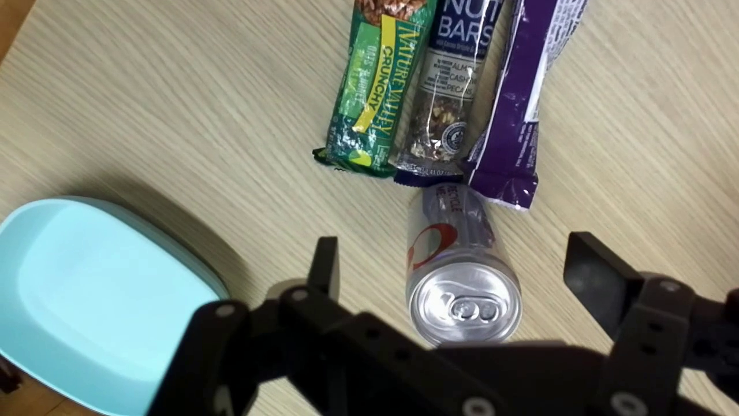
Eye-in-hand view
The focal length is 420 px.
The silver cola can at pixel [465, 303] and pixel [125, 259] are 10 inches apart.
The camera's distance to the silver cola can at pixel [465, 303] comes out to 8 inches.
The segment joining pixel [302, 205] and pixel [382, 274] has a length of 3 inches.
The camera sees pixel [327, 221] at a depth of 12 inches.
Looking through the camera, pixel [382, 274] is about 13 inches away.
